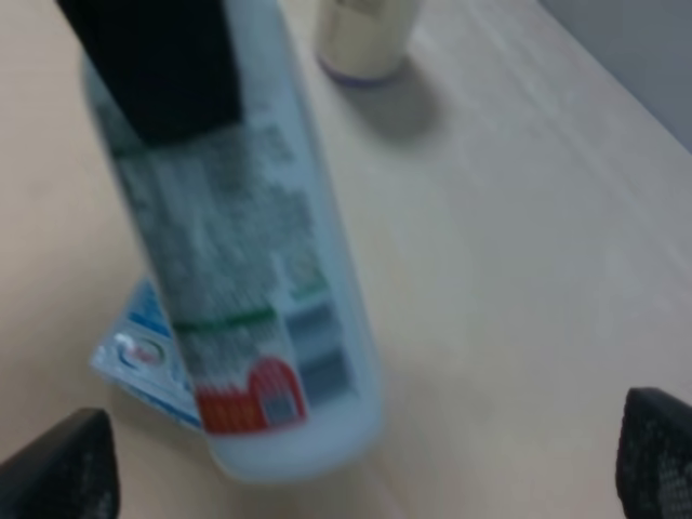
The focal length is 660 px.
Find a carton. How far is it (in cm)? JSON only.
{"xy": [135, 350], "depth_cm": 33.0}
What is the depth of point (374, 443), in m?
0.371
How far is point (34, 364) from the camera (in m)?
0.364
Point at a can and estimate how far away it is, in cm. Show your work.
Location: (362, 37)
Endpoints: (315, 42), (408, 42)
Size in the image = 408 - 315 = 93 px
Physical size ≈ 6.7 cm
Depth = focal length · physical size / size in the image = 660 · 6.7 / 93 = 47.5 cm
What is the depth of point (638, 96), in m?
0.525
